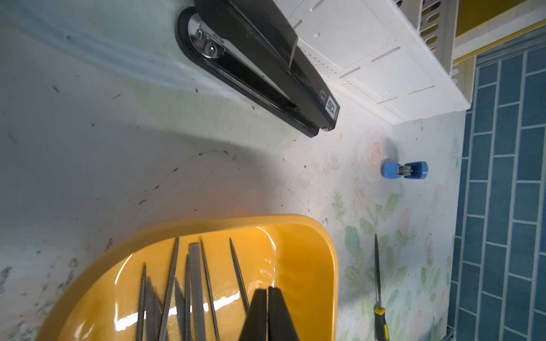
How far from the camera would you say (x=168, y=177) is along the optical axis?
0.469ft

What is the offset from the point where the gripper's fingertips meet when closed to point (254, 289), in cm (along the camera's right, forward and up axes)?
(-1.3, 8.9, -4.6)

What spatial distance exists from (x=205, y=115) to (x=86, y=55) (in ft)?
0.243

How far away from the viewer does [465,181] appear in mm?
568

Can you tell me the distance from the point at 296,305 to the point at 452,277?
68.0cm

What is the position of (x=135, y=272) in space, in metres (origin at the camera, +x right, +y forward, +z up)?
(-0.091, 0.133, -0.059)

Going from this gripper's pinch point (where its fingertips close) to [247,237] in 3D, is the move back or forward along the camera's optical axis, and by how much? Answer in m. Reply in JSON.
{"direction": "forward", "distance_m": 0.083}

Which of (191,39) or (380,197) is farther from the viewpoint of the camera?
(380,197)

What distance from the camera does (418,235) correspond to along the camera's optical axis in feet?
1.300

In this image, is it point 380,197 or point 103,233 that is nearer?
point 103,233

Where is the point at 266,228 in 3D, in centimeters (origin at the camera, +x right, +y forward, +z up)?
(0.0, 18.4, -4.1)

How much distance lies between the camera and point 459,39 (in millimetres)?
208

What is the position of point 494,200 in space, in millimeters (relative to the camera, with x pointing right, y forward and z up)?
(613, 515, -45)

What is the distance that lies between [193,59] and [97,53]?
5.7cm

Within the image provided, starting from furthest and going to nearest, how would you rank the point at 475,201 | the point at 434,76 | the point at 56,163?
the point at 475,201
the point at 434,76
the point at 56,163

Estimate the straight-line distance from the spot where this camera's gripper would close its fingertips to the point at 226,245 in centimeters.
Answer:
8.1

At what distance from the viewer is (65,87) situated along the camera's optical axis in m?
0.112

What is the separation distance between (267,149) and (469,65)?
28.3 centimetres

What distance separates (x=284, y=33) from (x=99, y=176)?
14.8cm

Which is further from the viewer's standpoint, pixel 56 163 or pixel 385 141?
pixel 385 141

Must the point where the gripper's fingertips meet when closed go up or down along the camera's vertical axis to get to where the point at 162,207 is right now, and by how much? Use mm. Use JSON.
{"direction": "up", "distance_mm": 33}

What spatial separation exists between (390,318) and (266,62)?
0.441 m

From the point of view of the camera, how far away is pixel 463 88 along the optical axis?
24.3 cm

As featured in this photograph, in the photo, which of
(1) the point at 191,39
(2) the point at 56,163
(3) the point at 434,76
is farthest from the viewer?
(3) the point at 434,76

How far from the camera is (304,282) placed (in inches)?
7.00

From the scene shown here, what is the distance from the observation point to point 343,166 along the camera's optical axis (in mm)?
252

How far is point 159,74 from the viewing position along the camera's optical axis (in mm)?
136
